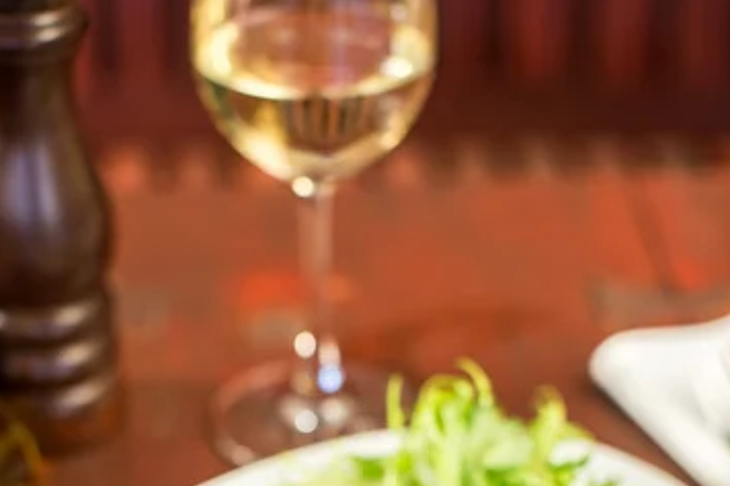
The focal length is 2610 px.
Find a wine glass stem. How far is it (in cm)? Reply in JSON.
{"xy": [318, 298], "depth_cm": 89.0}
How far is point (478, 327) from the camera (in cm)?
94.3
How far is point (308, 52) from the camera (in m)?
0.833
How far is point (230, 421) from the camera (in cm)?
88.3
